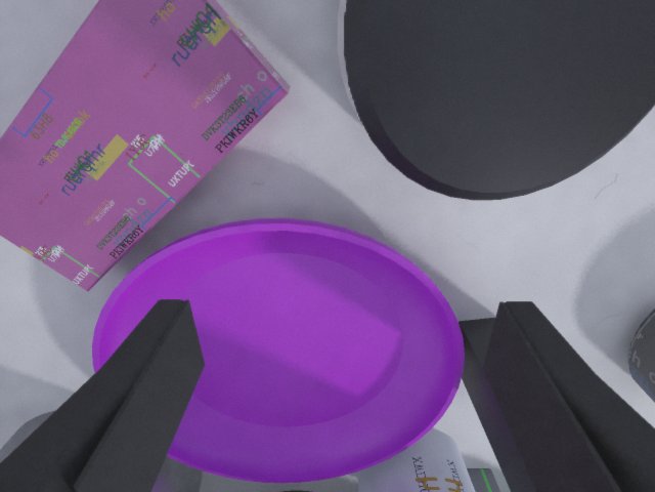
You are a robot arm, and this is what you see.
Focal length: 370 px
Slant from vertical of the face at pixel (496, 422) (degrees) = 0
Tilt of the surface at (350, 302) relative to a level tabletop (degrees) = 0
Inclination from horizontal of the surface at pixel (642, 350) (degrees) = 90
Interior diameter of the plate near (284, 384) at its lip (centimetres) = 14.9
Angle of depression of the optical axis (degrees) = 60
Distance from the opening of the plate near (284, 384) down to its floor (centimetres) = 1.8
